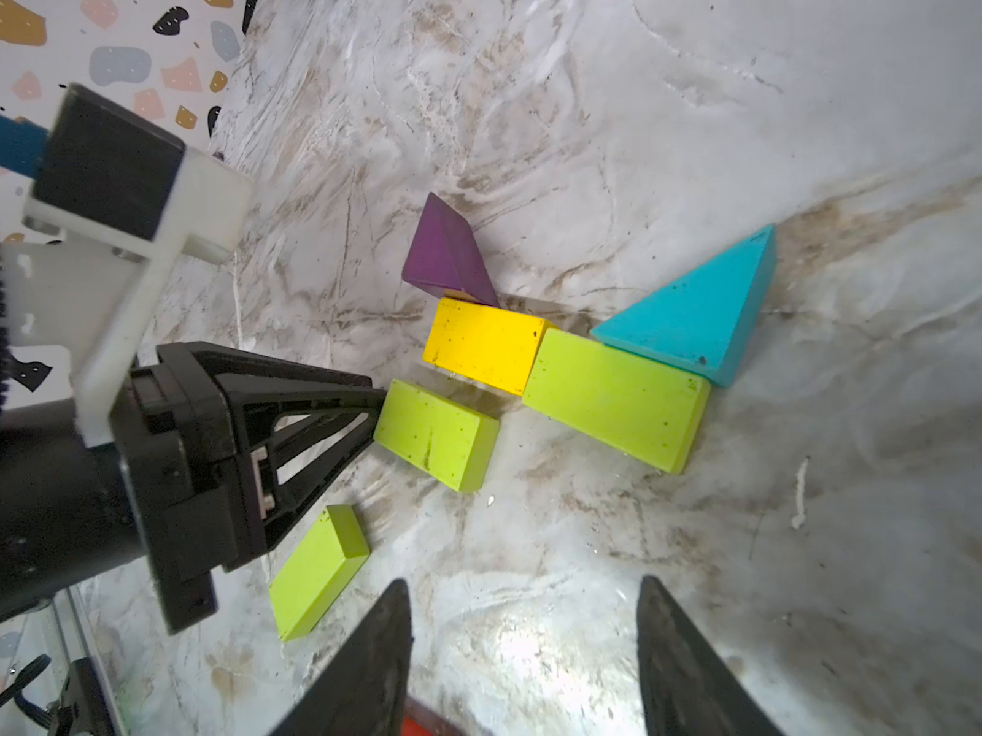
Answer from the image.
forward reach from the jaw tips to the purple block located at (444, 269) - 11 cm
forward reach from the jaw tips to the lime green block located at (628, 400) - 5 cm
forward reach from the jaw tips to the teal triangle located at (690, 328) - 5 cm
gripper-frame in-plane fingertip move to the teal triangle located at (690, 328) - 5 cm right, then 4 cm up
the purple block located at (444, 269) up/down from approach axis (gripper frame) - 4 cm up
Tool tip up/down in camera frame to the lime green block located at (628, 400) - up
